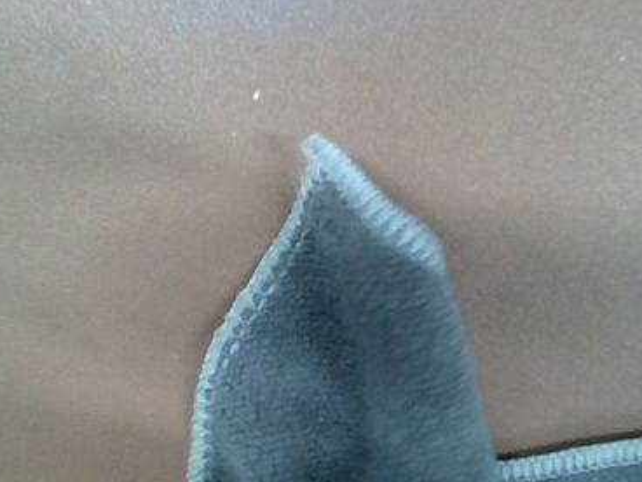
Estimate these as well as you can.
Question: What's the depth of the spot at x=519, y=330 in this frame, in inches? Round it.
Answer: 6 inches

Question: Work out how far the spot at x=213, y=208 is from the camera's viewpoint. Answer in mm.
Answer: 150 millimeters

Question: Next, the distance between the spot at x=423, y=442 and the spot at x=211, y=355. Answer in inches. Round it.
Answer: 2 inches

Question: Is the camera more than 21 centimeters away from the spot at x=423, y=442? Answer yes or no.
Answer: No

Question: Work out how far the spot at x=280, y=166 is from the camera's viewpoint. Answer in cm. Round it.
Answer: 15 centimeters

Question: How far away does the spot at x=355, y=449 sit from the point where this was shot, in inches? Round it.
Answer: 6 inches

